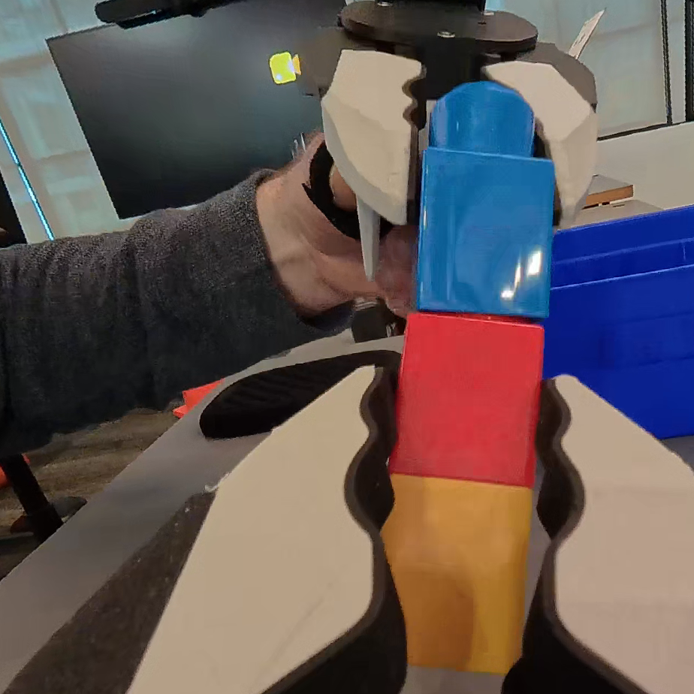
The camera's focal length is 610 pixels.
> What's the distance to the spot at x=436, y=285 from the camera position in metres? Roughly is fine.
0.13
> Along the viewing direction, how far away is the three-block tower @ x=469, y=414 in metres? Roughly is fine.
0.13
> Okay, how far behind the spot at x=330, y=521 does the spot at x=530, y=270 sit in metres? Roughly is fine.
0.05
